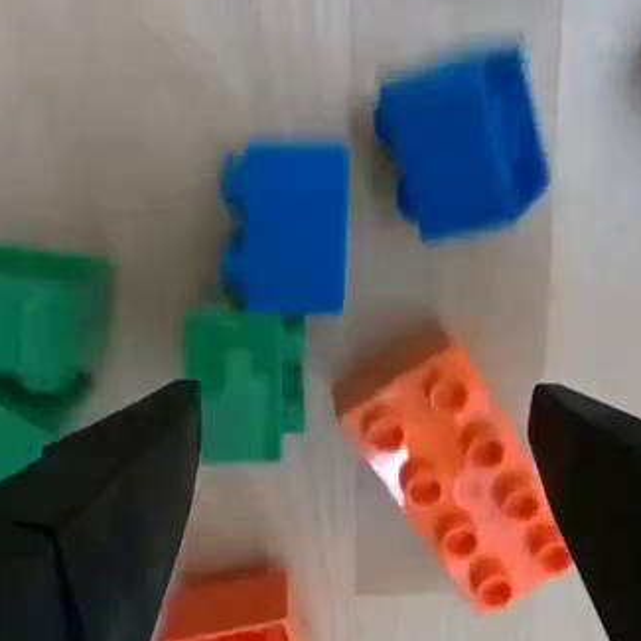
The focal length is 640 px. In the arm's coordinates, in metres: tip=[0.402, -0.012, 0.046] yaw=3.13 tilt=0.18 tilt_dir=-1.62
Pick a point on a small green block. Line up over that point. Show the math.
Small green block: pixel (243, 387)
Going straight down, the gripper lands at: (356, 331)
Error right in the image ≈ -0.025 m
Error up in the image ≈ -0.005 m
Image right, in the arm's axes = (cos(yaw), sin(yaw)) = (cos(3.13), sin(3.13)) = (-1.000, 0.012)
Image up, in the arm's axes = (-sin(yaw), cos(yaw)) = (-0.012, -1.000)
Move = error right · image right + error up · image up = -0.025 · (-1.000, 0.012) + (-0.005) · (-0.012, -1.000) = (0.025, 0.005) m
Target = tip + move = (0.402, -0.012) + (0.025, 0.005) = (0.427, -0.007) m
Length of the move = √(0.025² + 0.005²) = 0.025 m
Lined up already (within 0.02 m)? 0.025 ≥ 0.02, so no
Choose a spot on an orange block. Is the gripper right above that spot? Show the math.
Orange block: pixel (438, 478)
Going straight down, the gripper lands at: (356, 331)
Error right in the image ≈ 0.018 m
Error up in the image ≈ -0.031 m
Image right, in the arm's axes = (cos(yaw), sin(yaw)) = (cos(3.13), sin(3.13)) = (-1.000, 0.012)
Image up, in the arm's axes = (-sin(yaw), cos(yaw)) = (-0.012, -1.000)
Move = error right · image right + error up · image up = 0.018 · (-1.000, 0.012) + (-0.031) · (-0.012, -1.000) = (-0.018, 0.031) m
Target = tip + move = (0.402, -0.012) + (-0.018, 0.031) = (0.384, 0.019) m
Length of the move = √((-0.018)² + 0.031²) = 0.036 m
Lined up (within 0.02 m)? 0.036 ≥ 0.02, so no
